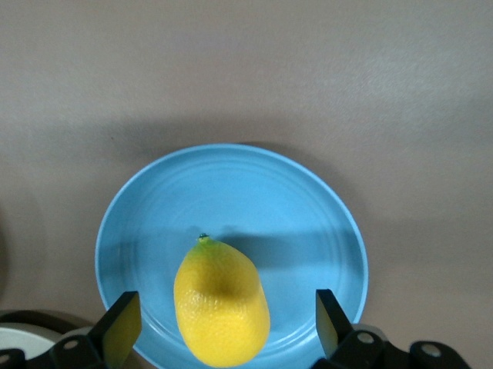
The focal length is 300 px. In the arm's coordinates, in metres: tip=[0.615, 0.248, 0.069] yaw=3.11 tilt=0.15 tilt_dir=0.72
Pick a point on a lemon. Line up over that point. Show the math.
Lemon: at (223, 319)
Where the gripper would land: (236, 266)
Gap right in the picture ≈ -0.005 m
Gap up in the picture ≈ -0.025 m
Picture right, in the arm's axes = (cos(yaw), sin(yaw)) = (cos(3.11), sin(3.11)) = (-1.000, 0.032)
Picture up, in the arm's axes = (-sin(yaw), cos(yaw)) = (-0.032, -1.000)
Move = gap right × picture right + gap up × picture up = -0.005 × (-1.000, 0.032) + (-0.025) × (-0.032, -1.000) = (0.006, 0.025) m
New position = tip + move = (0.615, 0.248) + (0.006, 0.025) = (0.621, 0.273) m
Length of the move = √(0.006² + 0.025²) = 0.026 m
Lined up already (within 0.02 m)? 0.026 ≥ 0.02, so no
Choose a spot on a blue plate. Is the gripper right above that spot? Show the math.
Blue plate: at (243, 195)
Where the gripper would land: (236, 266)
Gap right in the picture ≈ 0.002 m
Gap up in the picture ≈ 0.038 m
Picture right, in the arm's axes = (cos(yaw), sin(yaw)) = (cos(3.11), sin(3.11)) = (-1.000, 0.032)
Picture up, in the arm's axes = (-sin(yaw), cos(yaw)) = (-0.032, -1.000)
Move = gap right × picture right + gap up × picture up = 0.002 × (-1.000, 0.032) + 0.038 × (-0.032, -1.000) = (-0.003, -0.038) m
New position = tip + move = (0.615, 0.248) + (-0.003, -0.038) = (0.612, 0.210) m
Length of the move = √((-0.003)² + (-0.038)²) = 0.038 m
Lined up (within 0.02 m)? 0.038 ≥ 0.02, so no
